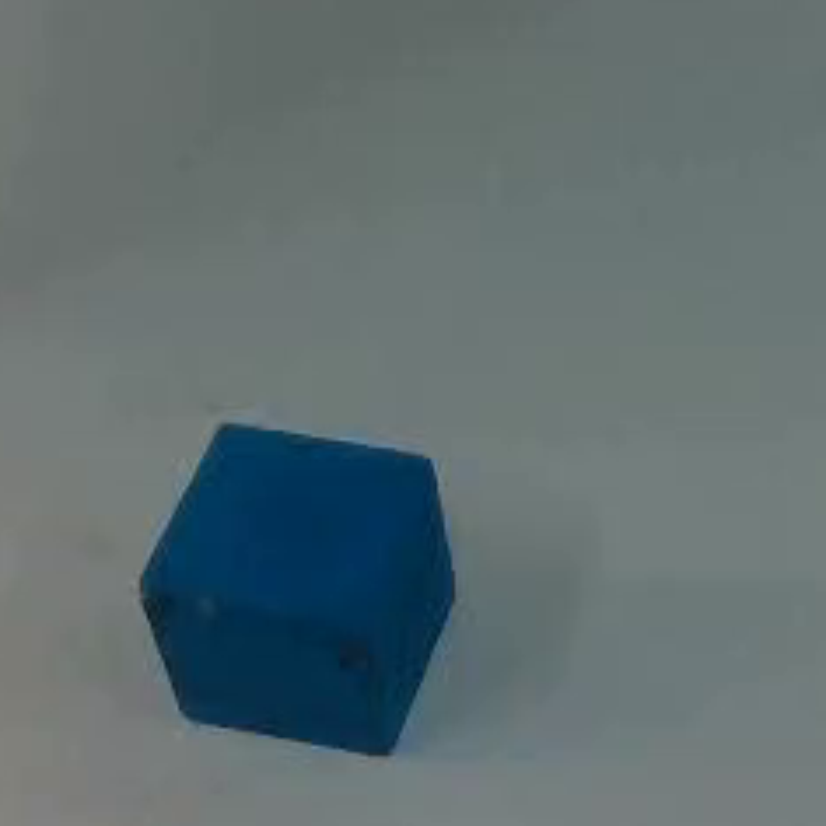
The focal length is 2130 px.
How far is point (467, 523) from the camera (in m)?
0.515
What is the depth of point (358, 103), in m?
0.615
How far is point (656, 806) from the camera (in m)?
0.463
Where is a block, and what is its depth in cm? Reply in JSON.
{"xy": [302, 589], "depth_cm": 44.0}
